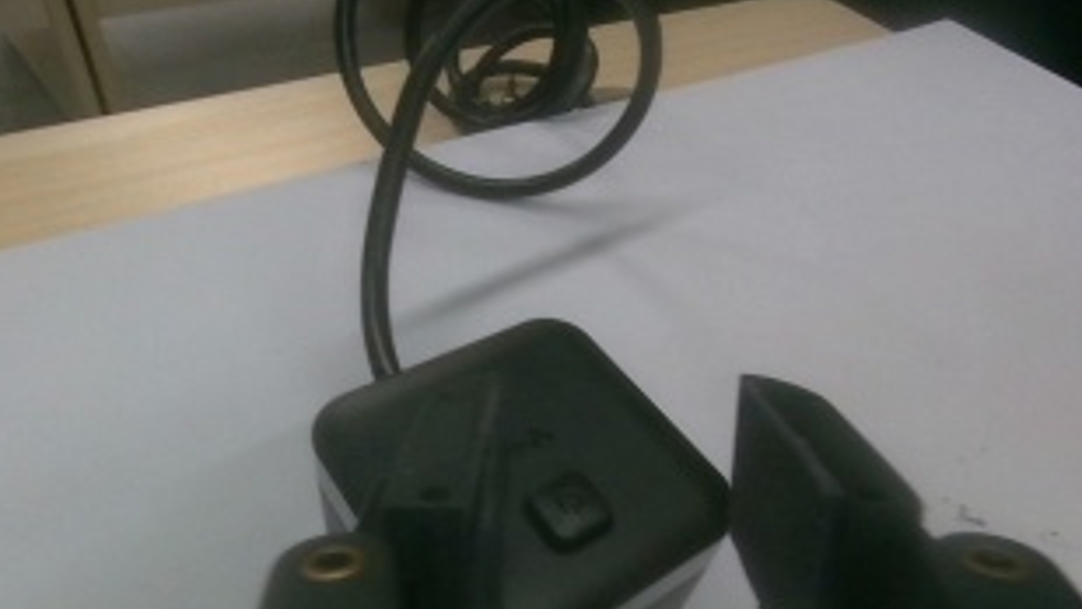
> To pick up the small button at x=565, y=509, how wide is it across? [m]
I'd put it at 0.012 m.
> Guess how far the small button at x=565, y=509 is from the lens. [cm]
Close to 12.5 cm.
